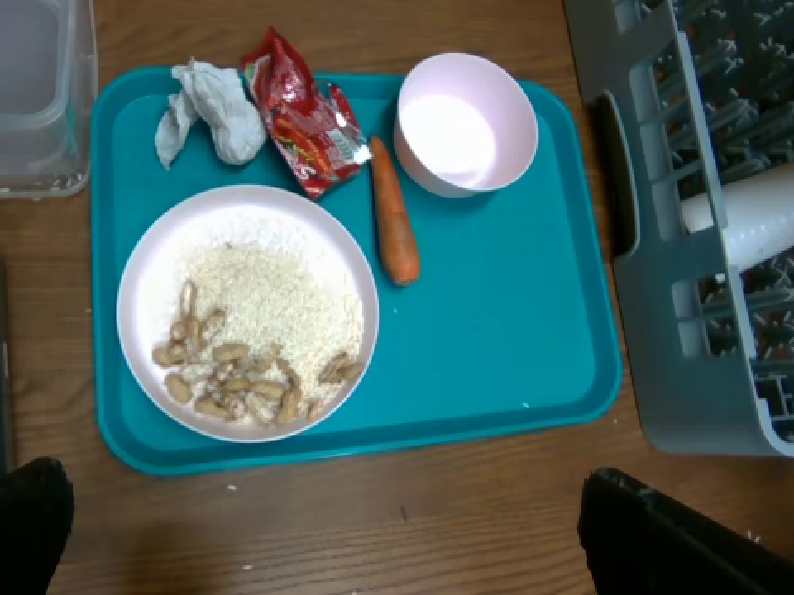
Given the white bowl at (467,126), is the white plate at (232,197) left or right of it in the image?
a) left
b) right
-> a
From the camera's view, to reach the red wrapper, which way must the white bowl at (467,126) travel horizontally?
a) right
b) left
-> b
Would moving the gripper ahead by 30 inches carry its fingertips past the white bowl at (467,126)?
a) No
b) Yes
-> b
